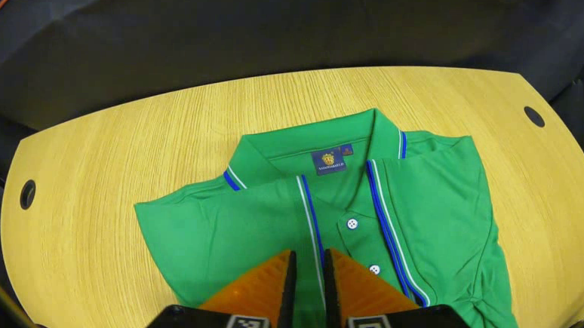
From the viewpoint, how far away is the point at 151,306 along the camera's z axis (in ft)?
0.439

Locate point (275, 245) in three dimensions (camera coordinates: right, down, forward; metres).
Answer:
(-0.013, 0.067, 0.166)

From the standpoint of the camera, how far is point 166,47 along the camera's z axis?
0.698 ft

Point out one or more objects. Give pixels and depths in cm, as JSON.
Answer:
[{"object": "button placket", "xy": [389, 236], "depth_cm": 16.1}, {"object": "light wood-grain table", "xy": [136, 138], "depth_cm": 23.2}, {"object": "blue-and-white sleeve cuff", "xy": [310, 225], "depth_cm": 17.2}]

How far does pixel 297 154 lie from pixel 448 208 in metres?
0.141

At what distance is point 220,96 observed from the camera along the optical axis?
0.860ft

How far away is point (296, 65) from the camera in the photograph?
0.276 metres

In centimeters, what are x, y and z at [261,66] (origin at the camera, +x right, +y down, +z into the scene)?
(-3.9, -13.3, 26.9)

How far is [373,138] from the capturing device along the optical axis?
8.19 inches

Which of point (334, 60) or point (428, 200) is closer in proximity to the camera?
point (428, 200)

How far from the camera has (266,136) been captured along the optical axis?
0.713 ft

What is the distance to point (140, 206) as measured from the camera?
182 millimetres

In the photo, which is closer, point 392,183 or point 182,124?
point 392,183

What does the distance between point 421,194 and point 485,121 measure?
176mm

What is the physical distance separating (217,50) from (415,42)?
256mm

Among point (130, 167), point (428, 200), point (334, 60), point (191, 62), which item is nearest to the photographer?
point (428, 200)

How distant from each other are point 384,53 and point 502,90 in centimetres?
23.2

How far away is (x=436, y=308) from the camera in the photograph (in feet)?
0.208
